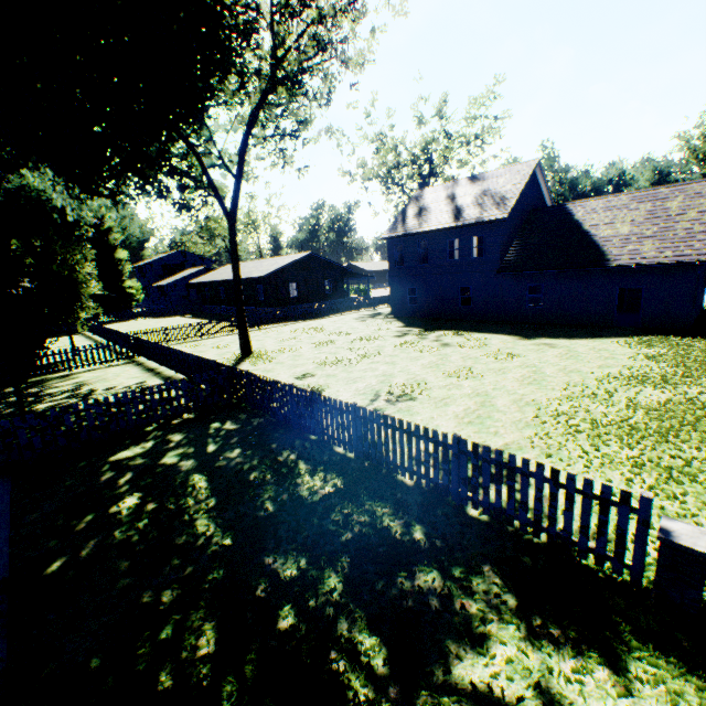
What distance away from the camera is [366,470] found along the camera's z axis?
7395 mm

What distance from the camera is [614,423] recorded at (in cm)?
863

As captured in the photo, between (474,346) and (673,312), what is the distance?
35.4ft

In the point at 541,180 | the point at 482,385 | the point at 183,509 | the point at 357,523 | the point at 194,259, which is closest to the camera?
the point at 357,523

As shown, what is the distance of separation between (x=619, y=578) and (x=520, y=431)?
4.27 m

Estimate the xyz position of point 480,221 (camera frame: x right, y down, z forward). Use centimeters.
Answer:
(890, -921, 2466)

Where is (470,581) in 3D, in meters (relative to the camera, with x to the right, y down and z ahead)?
(1.54, 3.01, 4.64)

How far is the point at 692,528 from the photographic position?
12.9 feet

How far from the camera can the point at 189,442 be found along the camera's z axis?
369 inches

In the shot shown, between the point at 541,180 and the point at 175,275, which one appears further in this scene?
the point at 175,275

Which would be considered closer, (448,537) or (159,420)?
(448,537)

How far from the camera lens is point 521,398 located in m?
10.7

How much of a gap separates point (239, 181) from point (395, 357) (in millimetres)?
11613

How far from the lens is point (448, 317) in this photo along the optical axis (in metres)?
28.3

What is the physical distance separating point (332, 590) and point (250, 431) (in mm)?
5842

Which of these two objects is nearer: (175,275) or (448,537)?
(448,537)

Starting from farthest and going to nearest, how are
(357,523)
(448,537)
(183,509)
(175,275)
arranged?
(175,275) → (183,509) → (357,523) → (448,537)

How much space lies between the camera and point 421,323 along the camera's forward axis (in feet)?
87.6

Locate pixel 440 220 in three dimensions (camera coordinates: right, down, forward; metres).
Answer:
(6.89, -10.44, 27.72)

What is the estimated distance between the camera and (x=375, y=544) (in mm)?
5379

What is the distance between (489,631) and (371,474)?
3.51m

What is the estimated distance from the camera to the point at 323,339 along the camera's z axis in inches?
915

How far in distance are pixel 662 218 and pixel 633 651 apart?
2440 centimetres
